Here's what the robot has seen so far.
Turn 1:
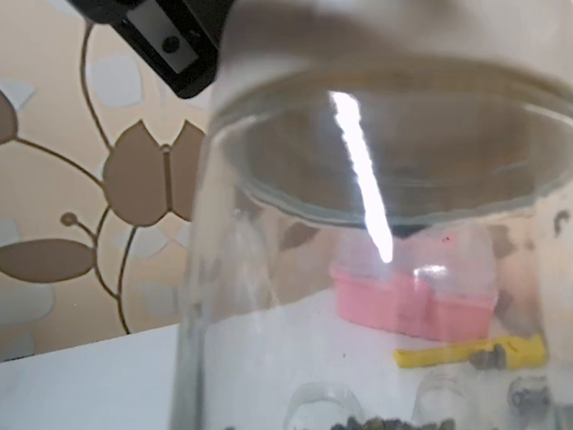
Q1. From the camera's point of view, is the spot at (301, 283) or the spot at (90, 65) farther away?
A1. the spot at (90, 65)

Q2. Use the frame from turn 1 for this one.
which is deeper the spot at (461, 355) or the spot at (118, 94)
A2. the spot at (118, 94)

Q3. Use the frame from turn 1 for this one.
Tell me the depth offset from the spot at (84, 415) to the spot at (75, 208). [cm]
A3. 15.7cm

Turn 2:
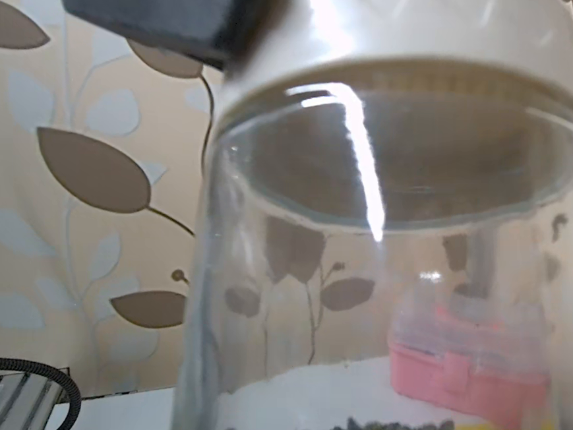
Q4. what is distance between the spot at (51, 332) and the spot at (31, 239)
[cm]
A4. 13.8cm

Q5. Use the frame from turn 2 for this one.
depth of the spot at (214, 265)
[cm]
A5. 8.5cm

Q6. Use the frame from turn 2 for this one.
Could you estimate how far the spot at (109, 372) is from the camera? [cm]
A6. 82.1cm

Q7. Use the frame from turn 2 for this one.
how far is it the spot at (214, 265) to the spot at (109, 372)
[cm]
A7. 81.3cm

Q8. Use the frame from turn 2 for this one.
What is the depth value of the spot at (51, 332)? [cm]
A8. 79.2cm

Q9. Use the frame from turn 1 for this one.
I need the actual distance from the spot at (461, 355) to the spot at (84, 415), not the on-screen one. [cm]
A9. 56.9cm

